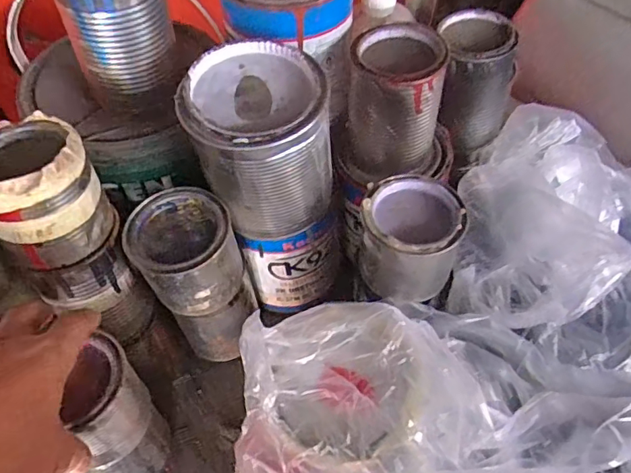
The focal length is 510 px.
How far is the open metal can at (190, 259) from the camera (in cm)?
38.8
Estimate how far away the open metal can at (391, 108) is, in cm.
41.2
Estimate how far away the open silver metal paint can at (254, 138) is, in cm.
37.6
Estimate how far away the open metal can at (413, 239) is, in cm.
38.7
